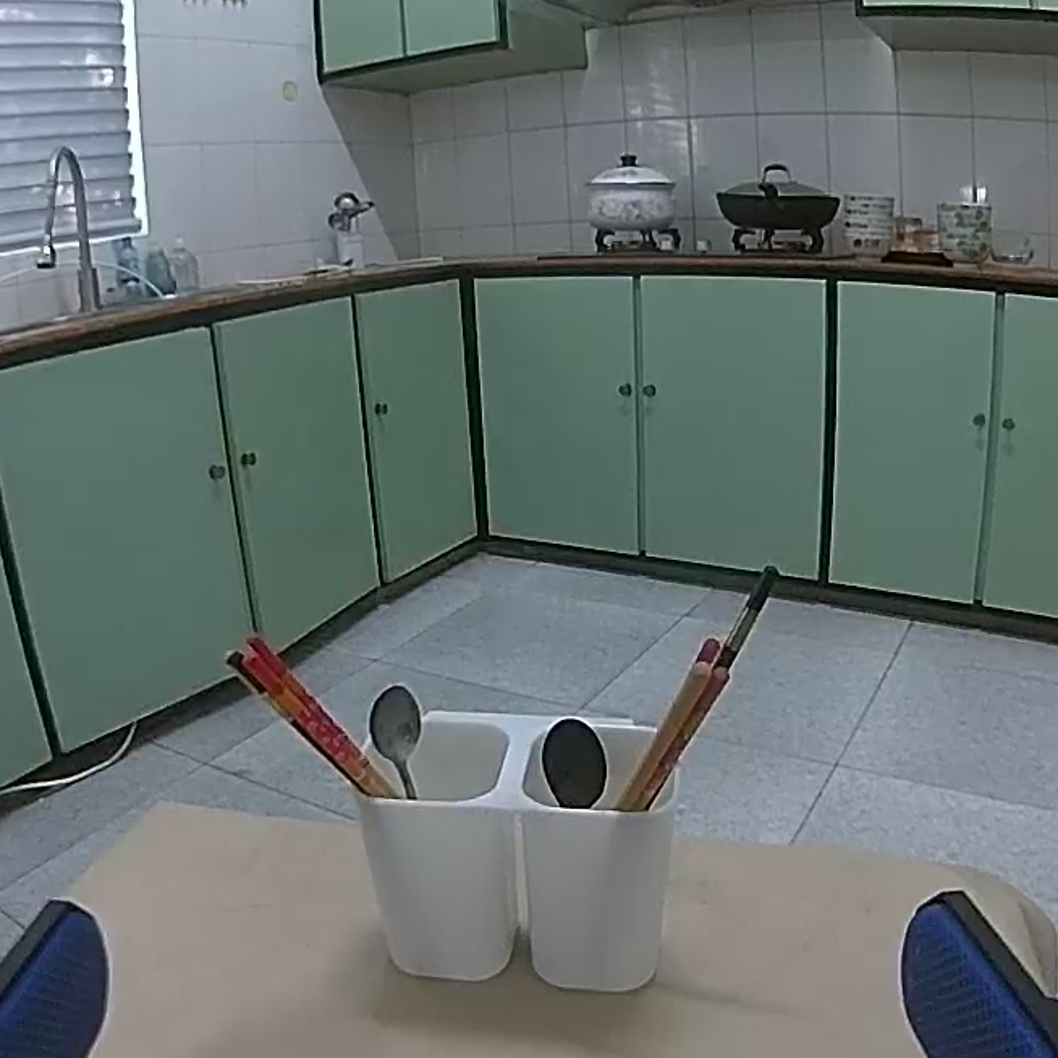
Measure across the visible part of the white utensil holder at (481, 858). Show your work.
Actual size ~ 14.3 cm
Opposite edges: (362, 836), (670, 860)
Apparent size = sqrt((670 - 362)**2 + (860 - 836)**2) = 309 px
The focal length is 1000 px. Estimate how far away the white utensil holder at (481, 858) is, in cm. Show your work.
Depth = focal length * actual size / apparent size = 1000 * 14.3 / 309 = 46.3 cm
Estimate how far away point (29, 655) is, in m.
1.546
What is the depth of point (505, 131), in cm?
277.5
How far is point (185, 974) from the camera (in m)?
0.498
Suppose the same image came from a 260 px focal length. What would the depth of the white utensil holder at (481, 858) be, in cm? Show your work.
Depth = focal length * actual size / apparent size = 260 * 14.3 / 309 = 12.0 cm
